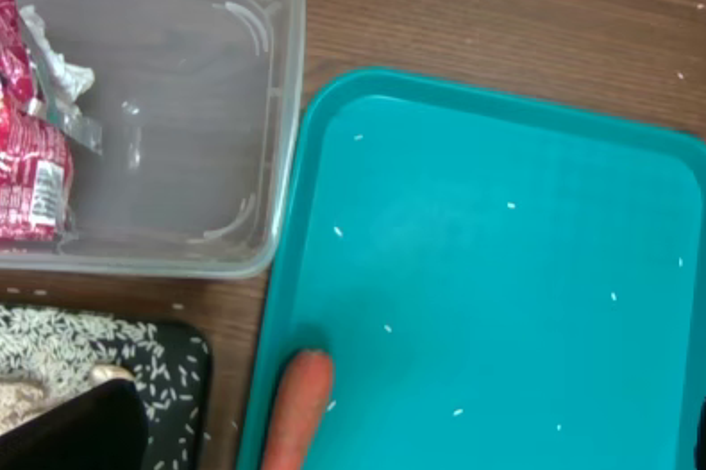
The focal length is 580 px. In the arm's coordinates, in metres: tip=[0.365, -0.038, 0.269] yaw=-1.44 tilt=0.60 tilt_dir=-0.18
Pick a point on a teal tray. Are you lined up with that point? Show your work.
Teal tray: at (499, 274)
Spot straight below the gripper: (330, 306)
Error right in the picture ≈ 0.111 m
Error up in the picture ≈ 0.021 m
Picture right, in the arm's axes = (cos(yaw), sin(yaw)) = (cos(-1.44), sin(-1.44)) = (0.130, -0.991)
Picture up, in the arm's axes = (-sin(yaw), cos(yaw)) = (0.991, 0.130)
Move = error right × picture right + error up × picture up = 0.111 × (0.130, -0.991) + 0.021 × (0.991, 0.130) = (0.035, -0.107) m
New position = tip + move = (0.365, -0.038) + (0.035, -0.107) = (0.400, -0.145) m
Distance to move = √(0.035² + (-0.107)²) = 0.113 m
Lined up (within 0.02 m)? 0.113 ≥ 0.02, so no
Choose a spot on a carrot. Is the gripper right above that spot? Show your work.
Carrot: at (308, 376)
Spot straight below the gripper: (330, 306)
Error right in the picture ≈ -0.012 m
Error up in the picture ≈ -0.038 m
Picture right, in the arm's axes = (cos(yaw), sin(yaw)) = (cos(-1.44), sin(-1.44)) = (0.130, -0.991)
Picture up, in the arm's axes = (-sin(yaw), cos(yaw)) = (0.991, 0.130)
Move = error right × picture right + error up × picture up = -0.012 × (0.130, -0.991) + (-0.038) × (0.991, 0.130) = (-0.039, 0.007) m
New position = tip + move = (0.365, -0.038) + (-0.039, 0.007) = (0.326, -0.031) m
Distance to move = √((-0.039)² + 0.007²) = 0.040 m
Lined up (within 0.02 m)? 0.040 ≥ 0.02, so no
